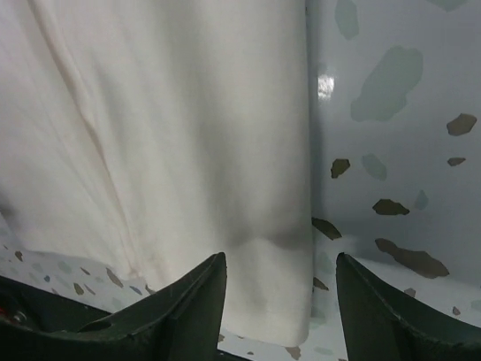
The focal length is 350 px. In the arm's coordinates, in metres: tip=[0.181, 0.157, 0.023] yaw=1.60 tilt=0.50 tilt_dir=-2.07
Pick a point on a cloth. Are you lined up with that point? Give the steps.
Cloth: at (151, 119)
Where the gripper would land: (287, 249)
Error right in the picture ≈ -0.069 m
Error up in the picture ≈ 0.047 m
Picture right, in the arm's axes = (cos(yaw), sin(yaw)) = (cos(1.60), sin(1.60)) = (-0.029, 1.000)
Picture up, in the arm's axes = (-sin(yaw), cos(yaw)) = (-1.000, -0.029)
Move = error right × picture right + error up × picture up = -0.069 × (-0.029, 1.000) + 0.047 × (-1.000, -0.029) = (-0.045, -0.070) m
New position = tip + move = (0.181, 0.157) + (-0.045, -0.070) = (0.136, 0.087) m
Length of the move = √((-0.045)² + (-0.070)²) = 0.083 m
Lined up (within 0.02 m)? 0.083 ≥ 0.02, so no
